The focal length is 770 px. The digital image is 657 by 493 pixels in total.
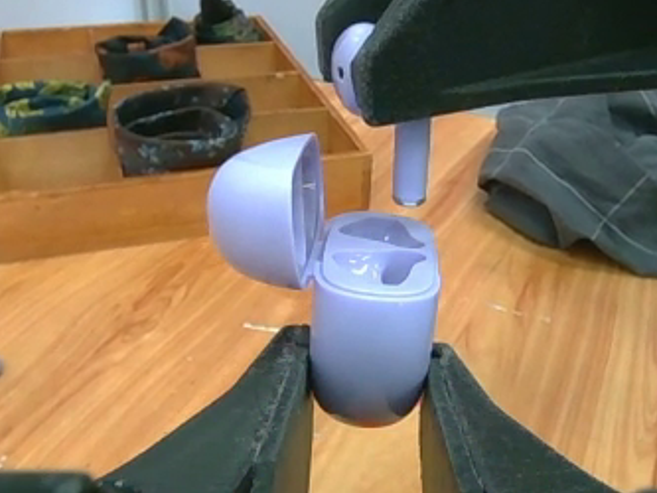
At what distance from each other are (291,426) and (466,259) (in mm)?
428

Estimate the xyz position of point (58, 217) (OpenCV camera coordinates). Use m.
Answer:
(-0.172, -0.018, 0.503)

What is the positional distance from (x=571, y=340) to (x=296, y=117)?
0.282 meters

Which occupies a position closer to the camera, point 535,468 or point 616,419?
point 535,468

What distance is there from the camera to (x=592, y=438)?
1.259 ft

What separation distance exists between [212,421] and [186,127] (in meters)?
0.492

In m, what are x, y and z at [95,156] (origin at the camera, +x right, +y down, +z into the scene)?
(-0.169, -0.065, 0.571)

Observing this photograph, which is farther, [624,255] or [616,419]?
[624,255]

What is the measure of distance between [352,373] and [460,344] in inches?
13.29

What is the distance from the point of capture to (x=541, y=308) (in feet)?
1.565

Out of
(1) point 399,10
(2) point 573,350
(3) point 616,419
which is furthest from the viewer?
(2) point 573,350

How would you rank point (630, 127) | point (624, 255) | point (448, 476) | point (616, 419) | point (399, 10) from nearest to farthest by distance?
point (448, 476) < point (399, 10) < point (616, 419) < point (624, 255) < point (630, 127)

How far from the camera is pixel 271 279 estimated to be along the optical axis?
0.125m

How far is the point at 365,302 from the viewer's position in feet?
0.374

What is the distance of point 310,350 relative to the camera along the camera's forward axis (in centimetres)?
12.4

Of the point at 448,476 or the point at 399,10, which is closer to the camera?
the point at 448,476

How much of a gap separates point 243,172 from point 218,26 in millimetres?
665

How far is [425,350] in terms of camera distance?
4.70 inches

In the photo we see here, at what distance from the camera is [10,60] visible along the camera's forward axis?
69.0cm

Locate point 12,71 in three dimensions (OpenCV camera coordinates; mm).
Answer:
(-277, -153, 692)

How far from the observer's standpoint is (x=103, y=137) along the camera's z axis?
569 mm

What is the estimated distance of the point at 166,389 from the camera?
412 millimetres

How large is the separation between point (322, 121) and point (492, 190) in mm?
146
